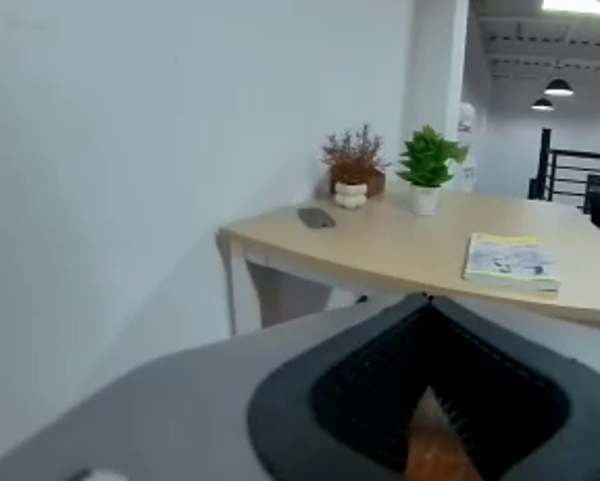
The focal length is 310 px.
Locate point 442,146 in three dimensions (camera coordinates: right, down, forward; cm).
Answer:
(43.5, -28.1, 87.8)

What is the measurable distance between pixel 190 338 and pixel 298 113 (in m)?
0.732

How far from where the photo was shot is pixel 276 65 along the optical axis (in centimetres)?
85.9

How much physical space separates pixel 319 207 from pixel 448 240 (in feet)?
1.505

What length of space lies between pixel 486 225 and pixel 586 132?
4784mm

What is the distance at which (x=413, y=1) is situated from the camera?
1503 millimetres

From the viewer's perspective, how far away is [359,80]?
1248mm

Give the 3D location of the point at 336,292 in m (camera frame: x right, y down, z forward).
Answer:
(0.163, 0.246, 1.536)

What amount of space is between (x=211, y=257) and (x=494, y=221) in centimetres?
84.6

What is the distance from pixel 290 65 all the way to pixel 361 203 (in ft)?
1.669

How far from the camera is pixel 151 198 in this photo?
2.312ft

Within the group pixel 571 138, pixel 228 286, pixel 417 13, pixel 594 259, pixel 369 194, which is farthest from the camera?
pixel 571 138

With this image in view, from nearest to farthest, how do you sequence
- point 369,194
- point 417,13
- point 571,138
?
point 369,194 → point 417,13 → point 571,138

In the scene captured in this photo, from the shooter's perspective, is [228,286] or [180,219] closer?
[180,219]

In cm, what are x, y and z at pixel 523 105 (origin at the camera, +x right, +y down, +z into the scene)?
(354.6, -207.2, 383.7)

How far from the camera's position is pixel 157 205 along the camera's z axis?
72.2cm

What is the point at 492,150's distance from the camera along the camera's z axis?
4.398 metres

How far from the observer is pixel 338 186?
1060mm

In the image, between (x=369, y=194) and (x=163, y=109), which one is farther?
(x=369, y=194)

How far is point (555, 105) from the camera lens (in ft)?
11.511

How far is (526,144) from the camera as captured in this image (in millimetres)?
4040

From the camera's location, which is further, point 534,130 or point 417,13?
point 534,130

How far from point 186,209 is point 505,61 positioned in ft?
17.286
